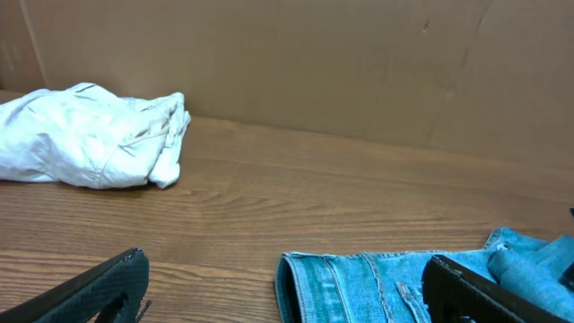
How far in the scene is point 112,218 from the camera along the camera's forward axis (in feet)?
1.076

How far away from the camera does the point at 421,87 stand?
59.4cm

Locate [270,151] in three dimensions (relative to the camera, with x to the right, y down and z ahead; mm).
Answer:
(-33, -21, 529)

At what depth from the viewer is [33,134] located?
0.341m

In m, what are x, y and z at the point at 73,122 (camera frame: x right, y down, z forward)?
(-0.285, -0.053, 0.381)

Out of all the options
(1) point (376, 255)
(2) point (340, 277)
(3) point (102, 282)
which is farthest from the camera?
(1) point (376, 255)

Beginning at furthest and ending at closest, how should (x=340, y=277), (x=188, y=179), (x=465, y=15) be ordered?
(x=465, y=15) → (x=188, y=179) → (x=340, y=277)

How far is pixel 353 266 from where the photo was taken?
0.887ft

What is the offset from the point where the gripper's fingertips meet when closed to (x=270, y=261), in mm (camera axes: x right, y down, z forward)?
(-19, 72, 217)

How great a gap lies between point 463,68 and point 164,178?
58.4cm

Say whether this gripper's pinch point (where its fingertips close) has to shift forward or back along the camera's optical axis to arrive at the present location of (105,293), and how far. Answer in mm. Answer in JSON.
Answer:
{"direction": "back", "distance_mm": 23}

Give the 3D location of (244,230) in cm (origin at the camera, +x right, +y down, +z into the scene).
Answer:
(-5.3, 8.1, 34.8)

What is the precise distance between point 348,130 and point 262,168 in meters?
0.253

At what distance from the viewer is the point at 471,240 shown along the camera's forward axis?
40.1 centimetres

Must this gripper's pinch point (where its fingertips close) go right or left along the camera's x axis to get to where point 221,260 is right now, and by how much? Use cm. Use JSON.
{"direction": "left", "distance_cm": 7.0}

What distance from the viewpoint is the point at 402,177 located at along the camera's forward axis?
525 mm

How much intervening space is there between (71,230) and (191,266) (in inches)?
5.40

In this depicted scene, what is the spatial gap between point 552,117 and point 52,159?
915 mm

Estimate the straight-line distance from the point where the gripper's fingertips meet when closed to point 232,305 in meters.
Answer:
0.198

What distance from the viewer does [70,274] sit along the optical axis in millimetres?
261

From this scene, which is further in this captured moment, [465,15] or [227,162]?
[465,15]

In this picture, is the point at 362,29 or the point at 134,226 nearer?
the point at 134,226

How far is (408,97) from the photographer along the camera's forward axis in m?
0.603

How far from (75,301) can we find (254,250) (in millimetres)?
269

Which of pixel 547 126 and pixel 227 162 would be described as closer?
pixel 227 162

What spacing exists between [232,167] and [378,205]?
0.765 feet

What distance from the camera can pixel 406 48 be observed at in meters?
0.553
